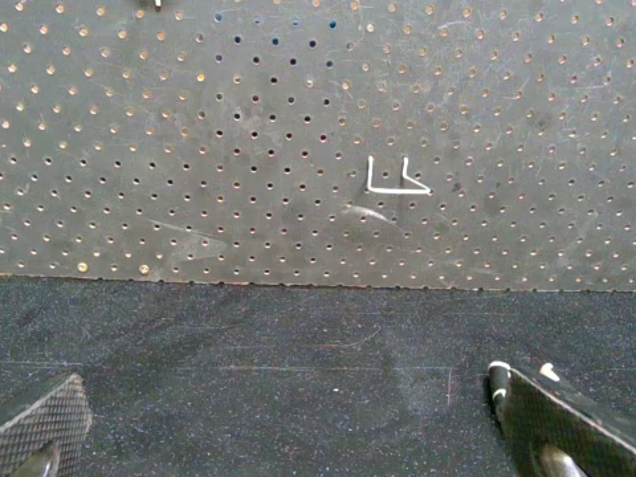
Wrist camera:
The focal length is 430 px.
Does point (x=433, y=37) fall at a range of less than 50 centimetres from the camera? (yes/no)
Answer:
Yes.
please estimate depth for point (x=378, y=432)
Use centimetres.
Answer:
26.3 centimetres.
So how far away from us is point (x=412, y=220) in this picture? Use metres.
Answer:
0.364 metres.
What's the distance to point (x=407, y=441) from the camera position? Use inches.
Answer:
10.2 inches.
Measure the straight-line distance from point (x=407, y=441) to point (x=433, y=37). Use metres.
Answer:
0.264 metres.
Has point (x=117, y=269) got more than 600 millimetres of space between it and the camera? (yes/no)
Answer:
No.
